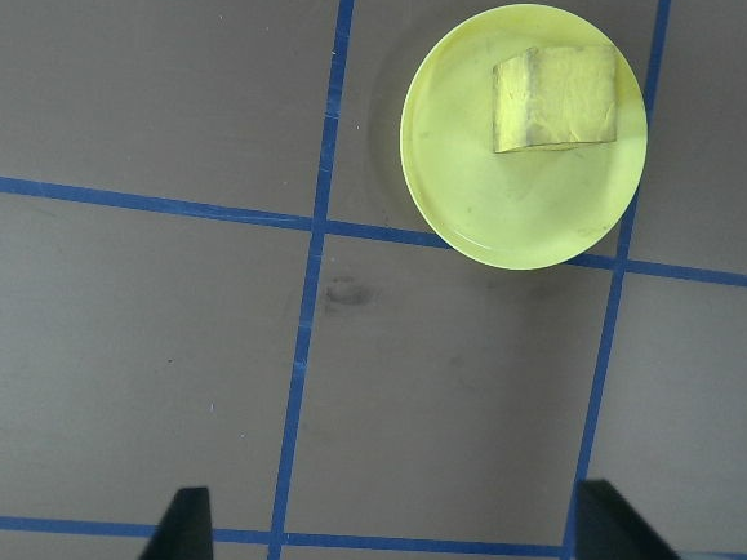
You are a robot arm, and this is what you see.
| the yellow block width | 3 in |
